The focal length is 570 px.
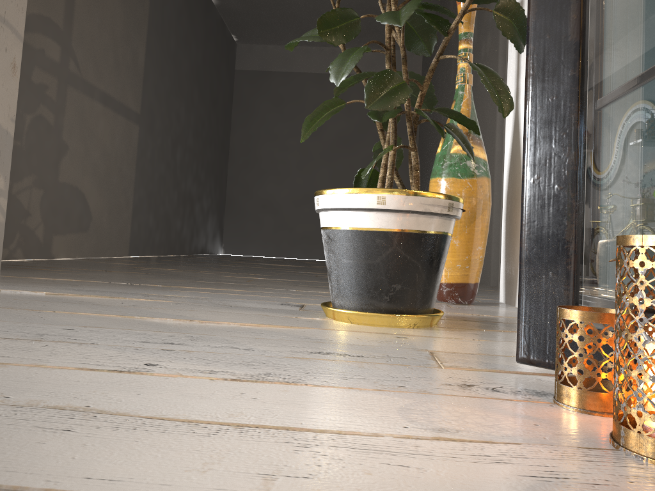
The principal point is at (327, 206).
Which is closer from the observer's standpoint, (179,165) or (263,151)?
(179,165)

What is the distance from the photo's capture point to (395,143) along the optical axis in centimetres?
135

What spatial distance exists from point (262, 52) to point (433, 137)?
10.2 ft

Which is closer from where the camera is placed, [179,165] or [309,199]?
[179,165]

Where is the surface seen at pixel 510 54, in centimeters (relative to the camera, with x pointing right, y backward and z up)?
(70, -216, 58)

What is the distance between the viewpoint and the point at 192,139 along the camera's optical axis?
6171mm

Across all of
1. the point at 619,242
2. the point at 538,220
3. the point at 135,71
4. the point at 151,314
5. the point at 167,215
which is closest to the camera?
the point at 619,242

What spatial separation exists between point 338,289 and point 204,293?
61 centimetres

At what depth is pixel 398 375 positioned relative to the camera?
0.74 metres

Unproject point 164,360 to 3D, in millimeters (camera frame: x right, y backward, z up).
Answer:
(-214, -744, -203)

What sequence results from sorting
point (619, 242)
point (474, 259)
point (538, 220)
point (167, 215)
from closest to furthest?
1. point (619, 242)
2. point (538, 220)
3. point (474, 259)
4. point (167, 215)

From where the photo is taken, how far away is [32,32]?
3.12 m

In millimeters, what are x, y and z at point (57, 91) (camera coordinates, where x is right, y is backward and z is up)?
(-1621, -3402, 696)

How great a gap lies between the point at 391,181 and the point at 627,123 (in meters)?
0.63

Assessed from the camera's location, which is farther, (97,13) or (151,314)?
(97,13)

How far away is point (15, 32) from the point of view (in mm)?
2247

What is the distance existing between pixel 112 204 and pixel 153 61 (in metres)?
1.42

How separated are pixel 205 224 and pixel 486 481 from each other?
21.9 feet

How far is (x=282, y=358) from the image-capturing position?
0.80 meters

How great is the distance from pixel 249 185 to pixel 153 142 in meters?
2.94

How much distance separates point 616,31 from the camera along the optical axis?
2.53 ft

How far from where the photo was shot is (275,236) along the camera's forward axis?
7.83 metres

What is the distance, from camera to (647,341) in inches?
18.6
